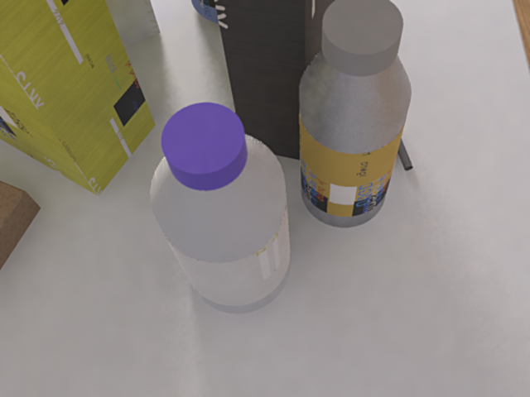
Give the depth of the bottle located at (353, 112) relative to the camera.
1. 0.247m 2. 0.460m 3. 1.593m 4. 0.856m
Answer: 1.
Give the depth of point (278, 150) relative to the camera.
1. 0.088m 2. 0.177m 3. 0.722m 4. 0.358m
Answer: 4.
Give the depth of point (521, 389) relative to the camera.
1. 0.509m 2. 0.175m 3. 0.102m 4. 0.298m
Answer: 4.
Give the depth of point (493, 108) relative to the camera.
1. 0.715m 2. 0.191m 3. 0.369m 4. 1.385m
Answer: 3.
